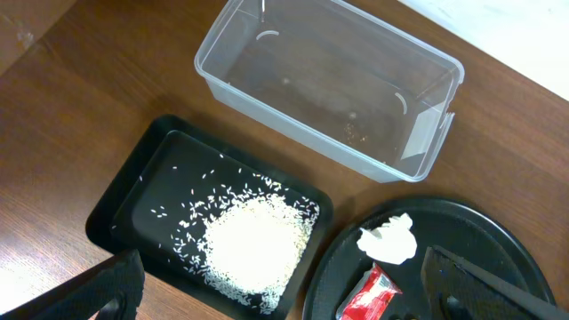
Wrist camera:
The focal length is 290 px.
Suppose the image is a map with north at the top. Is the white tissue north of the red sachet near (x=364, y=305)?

yes

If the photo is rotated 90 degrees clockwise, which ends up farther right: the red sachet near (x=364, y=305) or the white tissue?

the white tissue

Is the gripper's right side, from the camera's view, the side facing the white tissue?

yes

